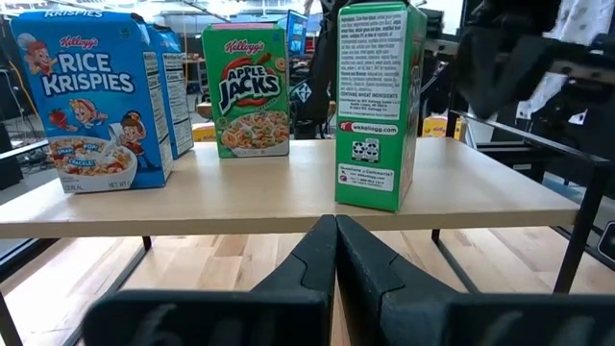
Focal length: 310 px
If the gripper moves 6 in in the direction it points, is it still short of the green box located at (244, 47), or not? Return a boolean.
True
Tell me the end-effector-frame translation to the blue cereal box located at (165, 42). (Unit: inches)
Left 5.6 in, then up 2.9 in, then forward 8.2 in
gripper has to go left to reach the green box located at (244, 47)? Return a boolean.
True
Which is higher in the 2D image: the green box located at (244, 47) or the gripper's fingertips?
The green box located at (244, 47)
